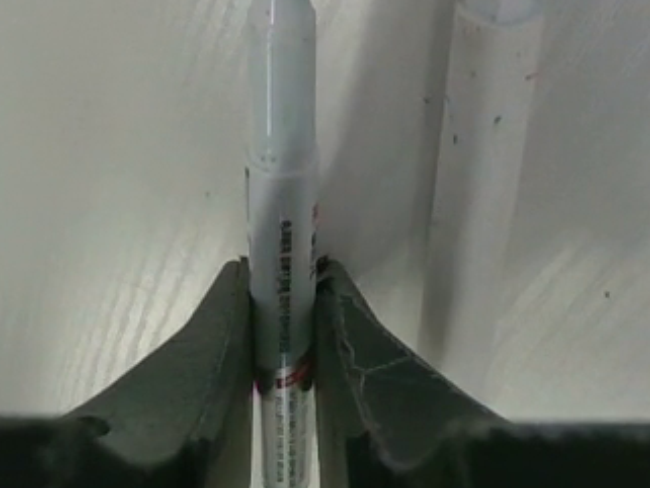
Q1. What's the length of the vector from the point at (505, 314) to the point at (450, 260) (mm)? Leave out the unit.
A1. 17

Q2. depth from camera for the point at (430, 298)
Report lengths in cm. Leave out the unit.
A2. 14.6

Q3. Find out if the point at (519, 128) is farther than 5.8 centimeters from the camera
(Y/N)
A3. Y

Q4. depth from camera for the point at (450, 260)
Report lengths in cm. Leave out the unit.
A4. 13.8

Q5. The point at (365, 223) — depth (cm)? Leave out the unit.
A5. 14.3

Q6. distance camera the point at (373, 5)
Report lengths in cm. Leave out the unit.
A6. 11.9

